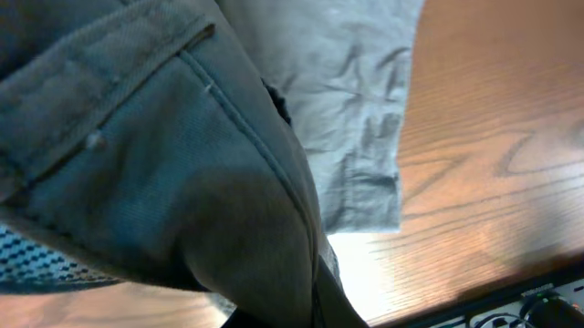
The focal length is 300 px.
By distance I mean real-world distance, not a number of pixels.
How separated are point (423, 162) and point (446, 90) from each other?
81 millimetres

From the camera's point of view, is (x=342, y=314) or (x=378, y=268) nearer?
(x=342, y=314)

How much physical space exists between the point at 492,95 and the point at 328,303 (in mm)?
352

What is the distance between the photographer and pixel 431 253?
0.372 meters

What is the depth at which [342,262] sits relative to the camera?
358mm

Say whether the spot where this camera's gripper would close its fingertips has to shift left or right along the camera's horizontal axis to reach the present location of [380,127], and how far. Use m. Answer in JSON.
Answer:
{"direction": "right", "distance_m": 0.093}

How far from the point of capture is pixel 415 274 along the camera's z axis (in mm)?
378

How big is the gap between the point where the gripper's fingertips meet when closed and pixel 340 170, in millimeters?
230

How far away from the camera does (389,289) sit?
0.378 m

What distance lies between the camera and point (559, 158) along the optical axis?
14.17 inches

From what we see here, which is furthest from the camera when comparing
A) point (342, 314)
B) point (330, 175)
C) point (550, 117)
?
point (550, 117)

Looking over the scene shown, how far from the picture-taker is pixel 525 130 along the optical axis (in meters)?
0.343

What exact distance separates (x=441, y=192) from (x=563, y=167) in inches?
6.45

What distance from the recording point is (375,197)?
12.63 inches

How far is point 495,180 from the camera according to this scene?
14.02 inches

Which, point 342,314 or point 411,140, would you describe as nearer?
point 342,314

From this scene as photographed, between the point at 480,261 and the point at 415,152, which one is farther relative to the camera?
the point at 480,261

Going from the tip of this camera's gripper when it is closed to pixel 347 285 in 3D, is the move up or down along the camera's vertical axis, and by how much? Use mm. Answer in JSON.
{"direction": "down", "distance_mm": 117}

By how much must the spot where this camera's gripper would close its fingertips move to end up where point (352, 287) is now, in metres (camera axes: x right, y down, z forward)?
(0.074, 0.120, 0.274)

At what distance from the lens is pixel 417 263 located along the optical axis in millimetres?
374

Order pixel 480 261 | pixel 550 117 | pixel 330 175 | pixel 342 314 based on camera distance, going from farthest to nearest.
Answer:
pixel 480 261 → pixel 550 117 → pixel 330 175 → pixel 342 314

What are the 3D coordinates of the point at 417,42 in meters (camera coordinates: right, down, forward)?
(0.124, -0.124, 0.297)

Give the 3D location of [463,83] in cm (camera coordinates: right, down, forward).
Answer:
(18.1, -8.8, 31.6)

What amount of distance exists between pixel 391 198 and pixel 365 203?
3.0cm

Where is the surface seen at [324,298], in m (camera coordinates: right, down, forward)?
(0.007, 0.030, 0.067)

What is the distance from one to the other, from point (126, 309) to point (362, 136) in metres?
0.328

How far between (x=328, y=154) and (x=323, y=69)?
0.086 meters
